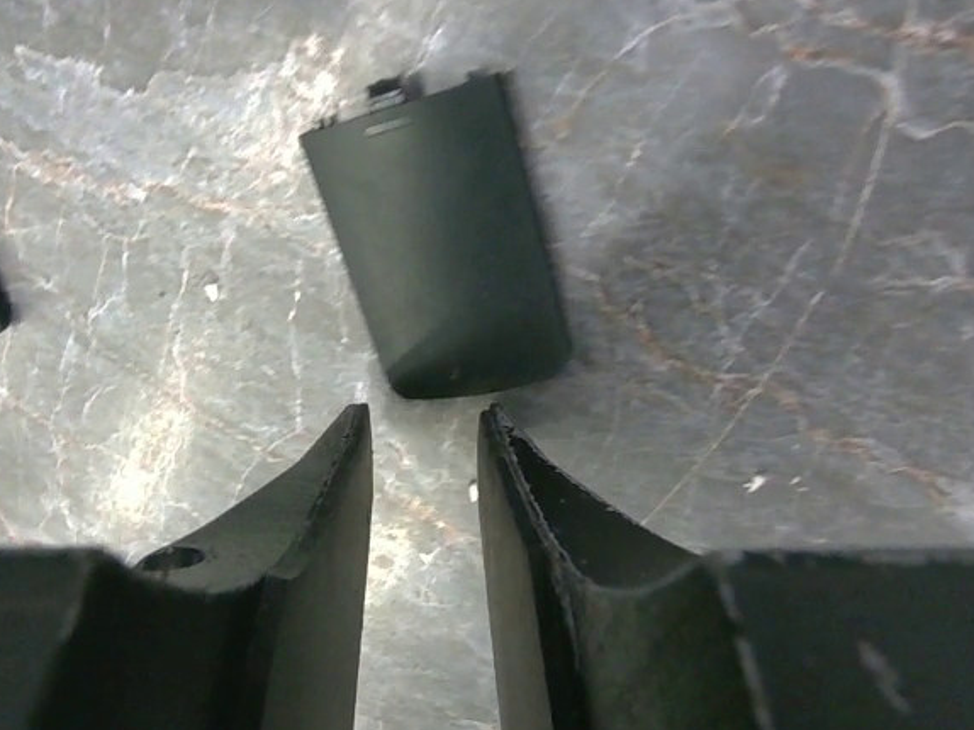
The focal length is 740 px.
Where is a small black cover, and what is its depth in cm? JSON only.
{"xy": [418, 170], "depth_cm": 12.7}
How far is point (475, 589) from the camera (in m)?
0.174
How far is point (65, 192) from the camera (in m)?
0.158
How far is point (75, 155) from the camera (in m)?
0.153
